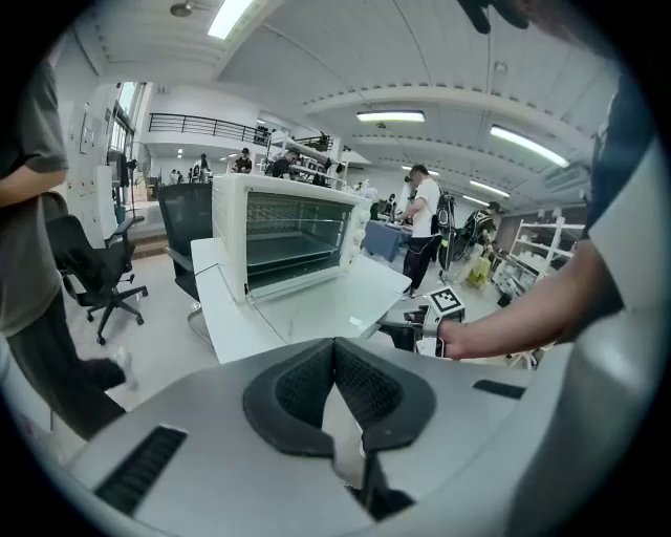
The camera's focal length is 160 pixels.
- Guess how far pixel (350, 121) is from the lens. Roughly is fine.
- approximately 283 cm
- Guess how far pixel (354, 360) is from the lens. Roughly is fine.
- approximately 8 cm
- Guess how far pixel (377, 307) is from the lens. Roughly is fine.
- approximately 42 cm
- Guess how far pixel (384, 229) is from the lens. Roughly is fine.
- approximately 183 cm
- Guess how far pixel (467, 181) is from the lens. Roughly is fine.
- approximately 366 cm
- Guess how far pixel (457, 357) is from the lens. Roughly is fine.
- approximately 23 cm
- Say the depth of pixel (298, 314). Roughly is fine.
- approximately 35 cm
